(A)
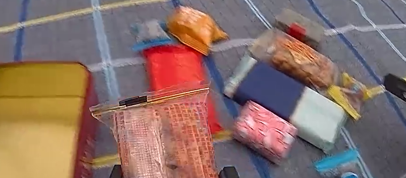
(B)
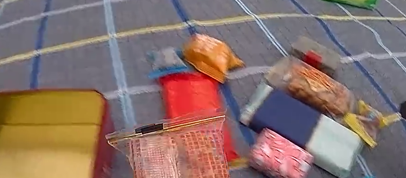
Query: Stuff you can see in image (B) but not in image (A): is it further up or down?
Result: Up.
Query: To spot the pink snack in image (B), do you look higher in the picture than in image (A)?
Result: No.
